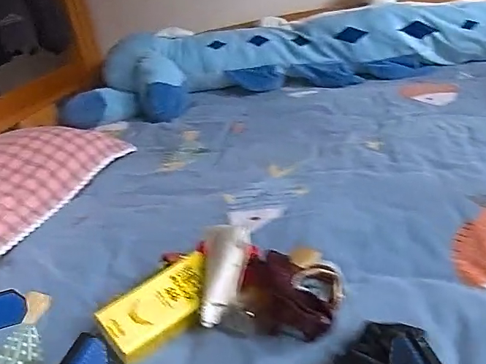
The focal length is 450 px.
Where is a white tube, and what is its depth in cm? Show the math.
Location: (223, 274)
Opposite edges: (223, 317), (229, 224)
Size in pixels = √((229 - 223)² + (317 - 224)²) = 93 px
Real size ≈ 8.4 cm
Distance = focal length · real size / size in pixels = 450 · 8.4 / 93 = 40.6 cm
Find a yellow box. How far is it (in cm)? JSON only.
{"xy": [153, 311], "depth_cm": 39.1}
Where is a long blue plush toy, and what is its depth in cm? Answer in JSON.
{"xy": [321, 51], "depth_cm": 109.0}
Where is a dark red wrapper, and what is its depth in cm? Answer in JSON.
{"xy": [285, 303], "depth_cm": 35.9}
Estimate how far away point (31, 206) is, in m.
0.707
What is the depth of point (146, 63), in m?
1.137
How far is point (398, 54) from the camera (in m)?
1.021
